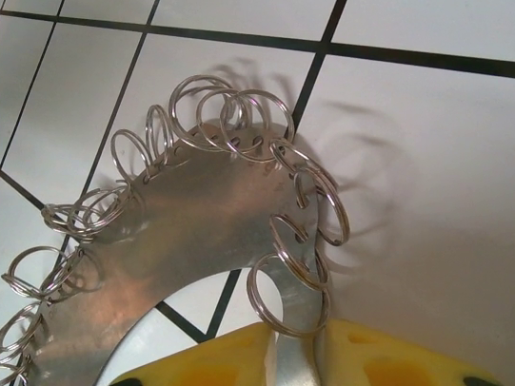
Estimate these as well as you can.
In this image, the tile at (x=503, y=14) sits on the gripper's right.
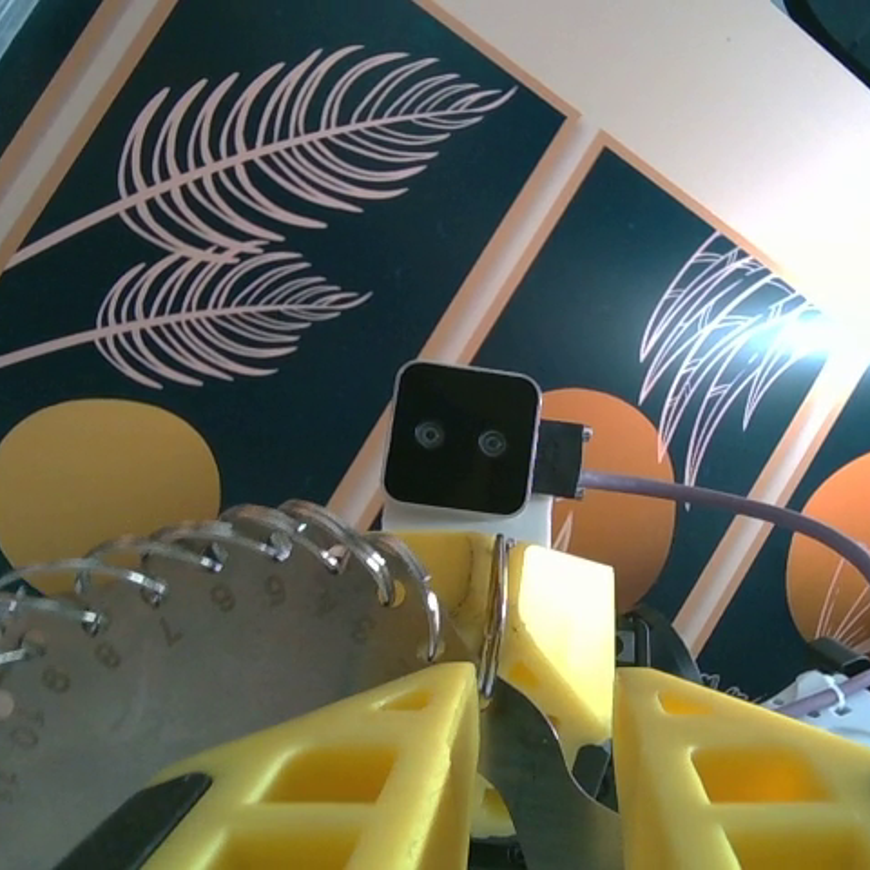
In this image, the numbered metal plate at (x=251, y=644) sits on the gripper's left.
